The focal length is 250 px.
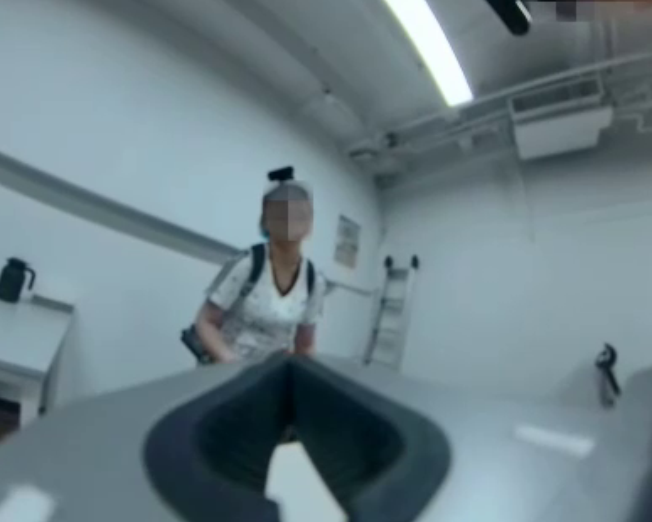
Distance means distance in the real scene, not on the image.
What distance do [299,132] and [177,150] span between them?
1331 mm

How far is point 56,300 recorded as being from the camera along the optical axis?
3.152 feet

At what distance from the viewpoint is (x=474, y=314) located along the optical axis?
2.594 metres

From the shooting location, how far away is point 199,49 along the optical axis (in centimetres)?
152.2

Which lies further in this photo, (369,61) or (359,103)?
(359,103)

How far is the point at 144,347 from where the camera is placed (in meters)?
1.416

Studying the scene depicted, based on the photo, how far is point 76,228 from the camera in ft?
3.570

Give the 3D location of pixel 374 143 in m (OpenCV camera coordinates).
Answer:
(0.611, -1.373, 2.830)

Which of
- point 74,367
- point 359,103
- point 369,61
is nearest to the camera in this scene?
point 74,367

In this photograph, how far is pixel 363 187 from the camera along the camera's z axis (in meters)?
3.302

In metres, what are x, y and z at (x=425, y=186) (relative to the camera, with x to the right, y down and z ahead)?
(1.362, -0.982, 3.290)

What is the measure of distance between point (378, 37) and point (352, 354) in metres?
3.377

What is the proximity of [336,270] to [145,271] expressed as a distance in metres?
1.906

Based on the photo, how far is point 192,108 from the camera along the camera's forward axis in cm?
154.9

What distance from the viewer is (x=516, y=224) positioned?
248.8 centimetres

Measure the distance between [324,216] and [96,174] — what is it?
2.091 m

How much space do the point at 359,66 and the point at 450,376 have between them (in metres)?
3.278

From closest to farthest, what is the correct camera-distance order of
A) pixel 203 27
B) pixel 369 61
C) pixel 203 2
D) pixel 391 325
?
1. pixel 203 2
2. pixel 203 27
3. pixel 369 61
4. pixel 391 325

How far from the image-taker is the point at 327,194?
2.733 metres

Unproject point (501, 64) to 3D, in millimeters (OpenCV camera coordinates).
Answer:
(1787, -1808, 1838)

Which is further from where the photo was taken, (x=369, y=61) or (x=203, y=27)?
(x=369, y=61)

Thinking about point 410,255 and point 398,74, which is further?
point 410,255

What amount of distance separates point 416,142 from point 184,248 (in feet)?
8.788
